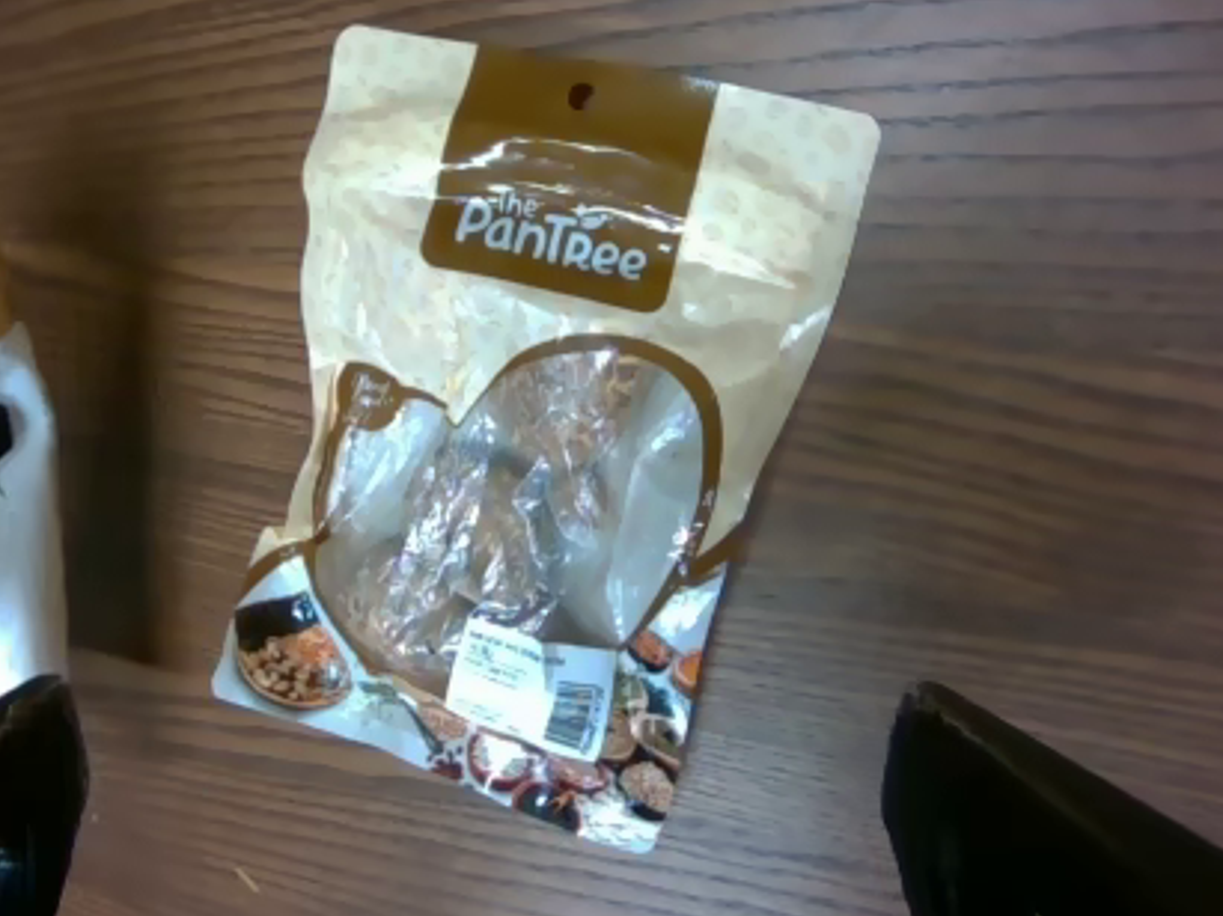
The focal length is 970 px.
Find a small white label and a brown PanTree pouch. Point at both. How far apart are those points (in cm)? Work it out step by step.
Small white label: at (531, 691), depth ≈ 29.1 cm
Brown PanTree pouch: at (584, 218), depth ≈ 26.6 cm
Gap across the image ≈ 13.9 cm
Depth gap = 29.1 - 26.6 = 2.5 cm
Straight-line distance = √(gap across the image² + depth gap²) = √(13.9² + 2.5²) = 14.1 cm
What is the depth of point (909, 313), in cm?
26.0
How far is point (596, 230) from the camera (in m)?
0.265
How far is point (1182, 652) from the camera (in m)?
0.249
